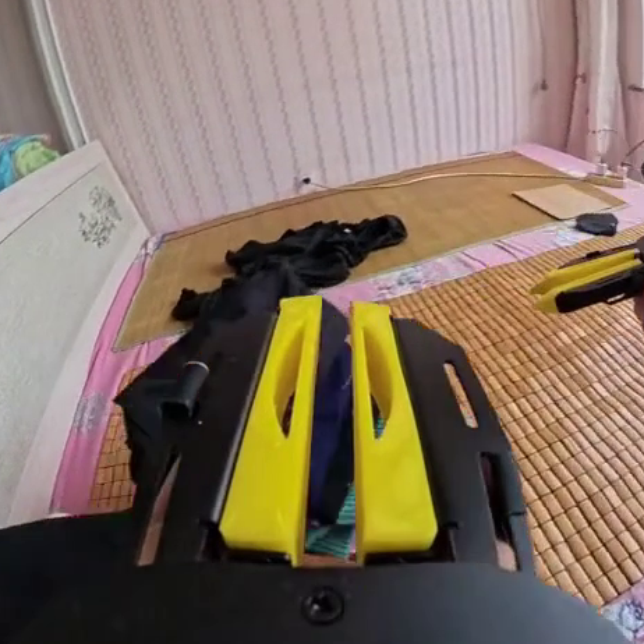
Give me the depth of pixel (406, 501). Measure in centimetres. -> roughly 6.8 cm
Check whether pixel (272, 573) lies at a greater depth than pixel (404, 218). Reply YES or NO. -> NO
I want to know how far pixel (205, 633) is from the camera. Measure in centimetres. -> roughly 4.4 cm
